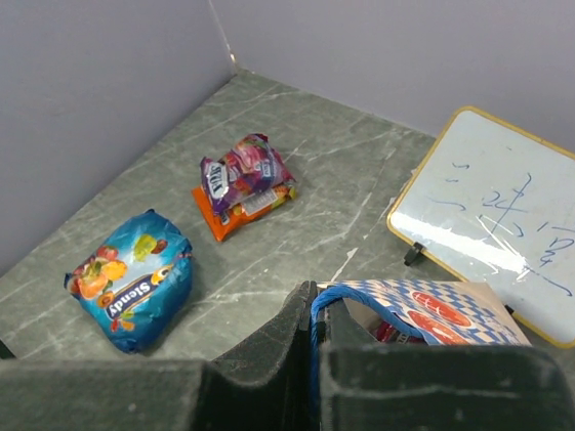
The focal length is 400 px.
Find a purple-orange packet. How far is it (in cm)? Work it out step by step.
Position in the image: (251, 168)
Endpoints: (203, 188), (279, 154)
Size in pixels = sqrt((279 - 203)**2 + (188 - 154)**2) = 83 px
Actual size ~ 13.8 cm
Distance = focal length * actual size / size in pixels = 400 * 13.8 / 83 = 66.5 cm
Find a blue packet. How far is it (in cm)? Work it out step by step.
Position in the image: (133, 284)
Endpoints: (96, 320), (187, 239)
Size in pixels = sqrt((187 - 96)**2 + (320 - 239)**2) = 122 px
Actual size ~ 16.8 cm
Distance = focal length * actual size / size in pixels = 400 * 16.8 / 122 = 55.1 cm
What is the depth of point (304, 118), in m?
0.814
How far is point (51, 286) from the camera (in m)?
0.670
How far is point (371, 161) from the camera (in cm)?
72.6
